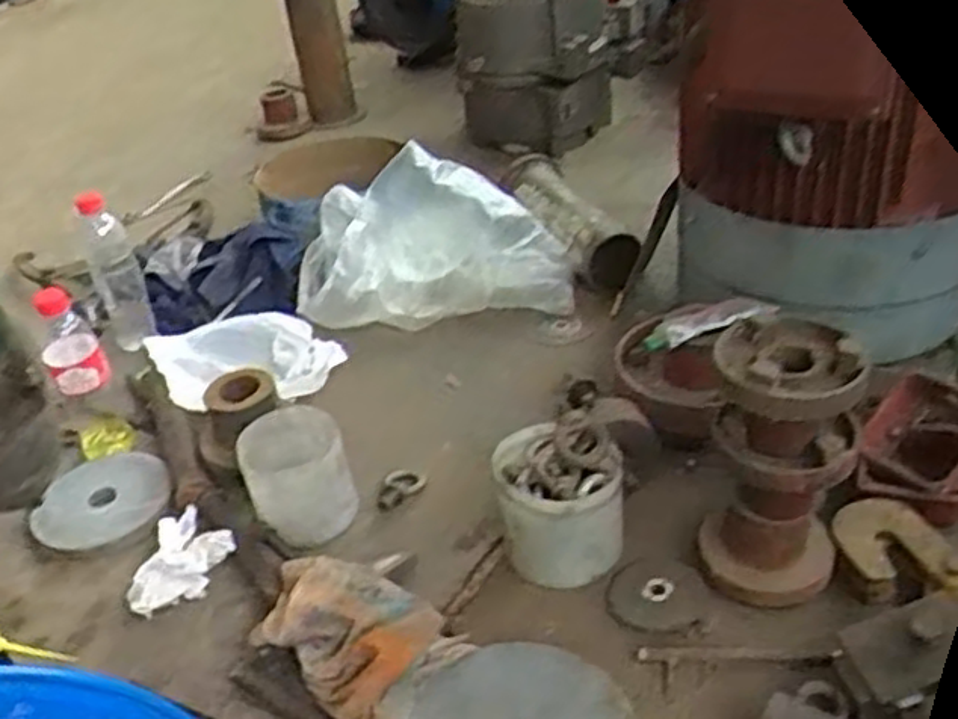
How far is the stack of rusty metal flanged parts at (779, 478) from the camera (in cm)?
81.5
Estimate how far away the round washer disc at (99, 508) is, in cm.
103.7
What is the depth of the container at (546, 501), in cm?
89.2
